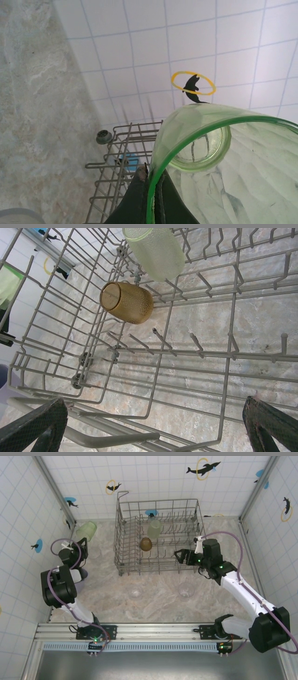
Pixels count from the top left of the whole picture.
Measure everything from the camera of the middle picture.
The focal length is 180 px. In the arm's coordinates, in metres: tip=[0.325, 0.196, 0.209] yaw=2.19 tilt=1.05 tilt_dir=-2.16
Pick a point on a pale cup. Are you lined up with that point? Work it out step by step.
Pale cup: at (153, 249)
Going straight down, the gripper lands at: (233, 424)
Error right in the image ~ -0.043 m
Error up in the image ~ 0.244 m
Image right, in the arm's axes = (cos(yaw), sin(yaw)) = (cos(2.19), sin(2.19)) = (-0.580, 0.814)
Image up, in the arm's axes = (-sin(yaw), cos(yaw)) = (-0.814, -0.580)
Move = error right * image right + error up * image up = -0.043 * (-0.580, 0.814) + 0.244 * (-0.814, -0.580) = (-0.174, -0.177) m
Target = tip + move = (0.325, 0.196) + (-0.174, -0.177) = (0.151, 0.019) m
Length of the move = sqrt((-0.174)**2 + (-0.177)**2) = 0.248 m
Lined up (within 0.02 m)? 0.248 >= 0.02, so no
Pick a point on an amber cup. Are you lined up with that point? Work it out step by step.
Amber cup: at (127, 302)
Going straight down, the gripper lands at: (233, 424)
Error right in the image ~ -0.107 m
Error up in the image ~ 0.181 m
Image right, in the arm's axes = (cos(yaw), sin(yaw)) = (cos(2.19), sin(2.19)) = (-0.580, 0.814)
Image up, in the arm's axes = (-sin(yaw), cos(yaw)) = (-0.814, -0.580)
Move = error right * image right + error up * image up = -0.107 * (-0.580, 0.814) + 0.181 * (-0.814, -0.580) = (-0.085, -0.192) m
Target = tip + move = (0.325, 0.196) + (-0.085, -0.192) = (0.240, 0.004) m
Length of the move = sqrt((-0.085)**2 + (-0.192)**2) = 0.210 m
Lined up (within 0.02 m)? 0.210 >= 0.02, so no
